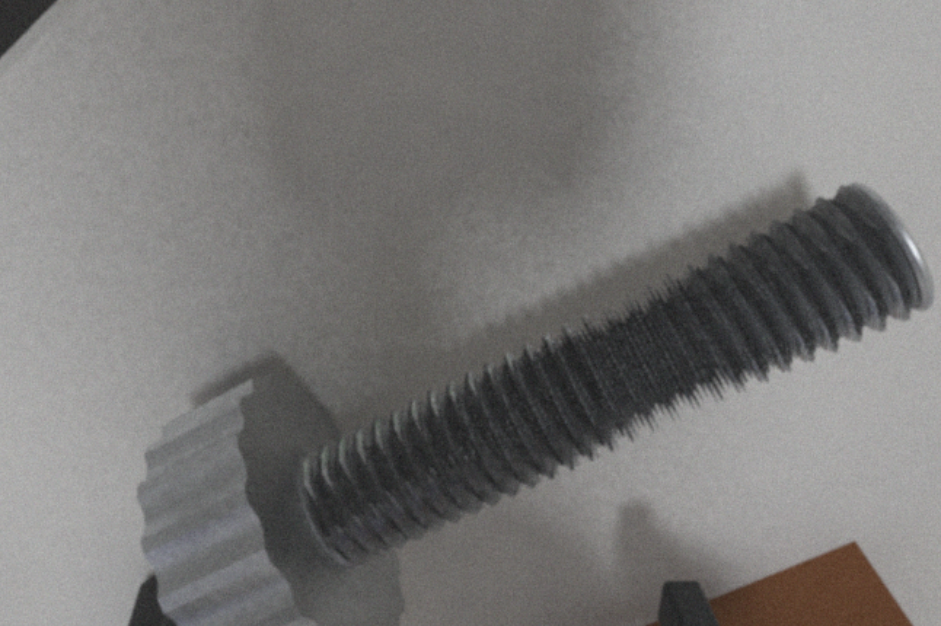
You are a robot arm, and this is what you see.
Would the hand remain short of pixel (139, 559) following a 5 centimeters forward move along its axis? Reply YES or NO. NO
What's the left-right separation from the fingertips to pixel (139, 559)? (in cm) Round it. left by 6 centimeters
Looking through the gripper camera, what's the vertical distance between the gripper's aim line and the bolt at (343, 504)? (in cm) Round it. up by 2 centimeters
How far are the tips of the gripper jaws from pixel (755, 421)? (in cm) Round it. 7 centimeters
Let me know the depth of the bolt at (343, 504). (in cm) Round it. 13 centimeters
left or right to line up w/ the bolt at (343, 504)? left
